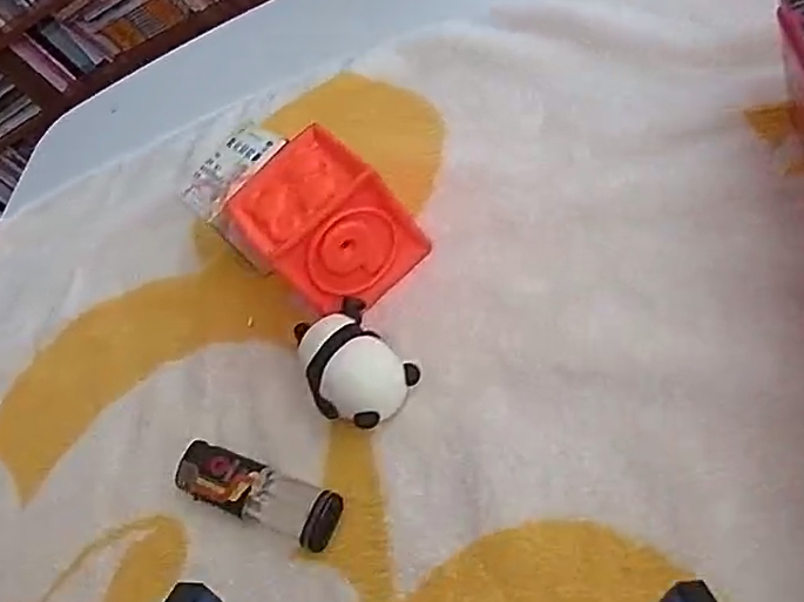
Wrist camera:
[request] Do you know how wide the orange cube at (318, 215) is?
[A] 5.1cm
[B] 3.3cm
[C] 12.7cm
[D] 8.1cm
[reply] [A] 5.1cm
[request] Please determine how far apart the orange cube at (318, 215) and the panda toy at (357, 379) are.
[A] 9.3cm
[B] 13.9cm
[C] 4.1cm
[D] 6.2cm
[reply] [D] 6.2cm
